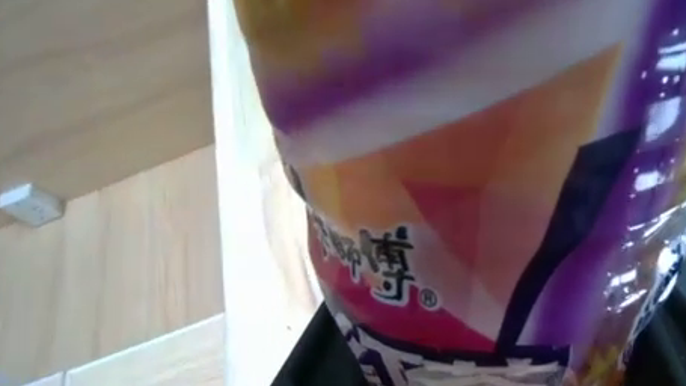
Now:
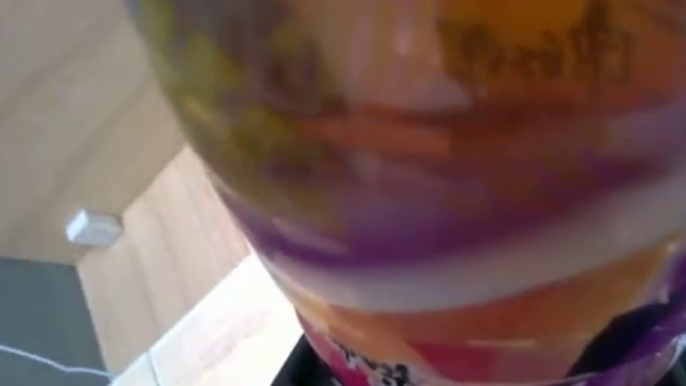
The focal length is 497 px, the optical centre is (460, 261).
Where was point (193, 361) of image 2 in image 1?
out of view
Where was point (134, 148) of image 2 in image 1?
[116, 147]
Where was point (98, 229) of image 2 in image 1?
[36, 207]
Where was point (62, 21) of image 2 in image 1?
[107, 19]
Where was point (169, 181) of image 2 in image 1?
[134, 190]
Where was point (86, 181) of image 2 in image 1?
[50, 160]
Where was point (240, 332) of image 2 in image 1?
out of view
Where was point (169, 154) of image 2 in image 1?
[148, 164]
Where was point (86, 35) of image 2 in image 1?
[124, 38]
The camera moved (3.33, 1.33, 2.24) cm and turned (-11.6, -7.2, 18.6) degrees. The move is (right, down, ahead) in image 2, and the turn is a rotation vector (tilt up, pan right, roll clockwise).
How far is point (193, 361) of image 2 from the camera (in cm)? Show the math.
In image 1: out of view, so can't triangulate
Depth by eye ~ 36.6 cm
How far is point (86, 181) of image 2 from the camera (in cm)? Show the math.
In image 1: (50, 160)
Lens distortion: small
With the camera's turn undone = (50, 160) rotated by (11.6, 7.2, -18.6) degrees = (108, 188)
Disparity in x = 108 - 86 = 22 px
Pixels from centre = 108 - 460 = -352 px
Depth = (focal length * move right - pixels from centre * move ahead) / disparity = (497 * 3.33 - (-352) * 2.24) / 22 = (1655.01 - (-788.48)) / 22 = 2443.49 / 22 = 111.1 cm
